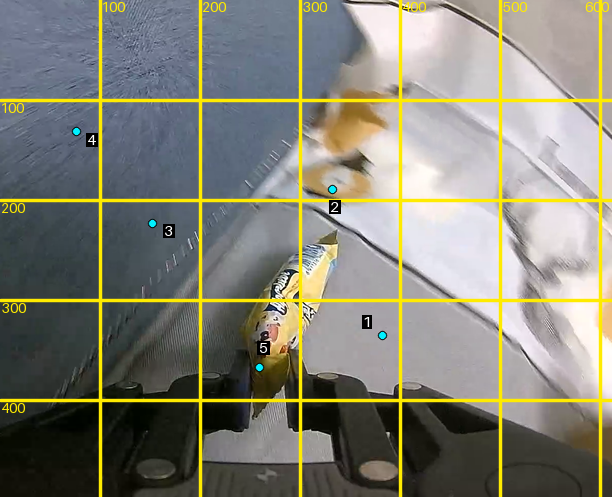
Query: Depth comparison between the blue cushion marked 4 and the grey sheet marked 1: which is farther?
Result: the grey sheet
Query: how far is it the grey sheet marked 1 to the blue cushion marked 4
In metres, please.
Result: 0.206 m
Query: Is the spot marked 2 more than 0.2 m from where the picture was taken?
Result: yes
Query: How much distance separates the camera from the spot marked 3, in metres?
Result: 0.131 m
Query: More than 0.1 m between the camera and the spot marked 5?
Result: yes
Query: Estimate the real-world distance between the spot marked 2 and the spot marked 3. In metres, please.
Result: 0.194 m
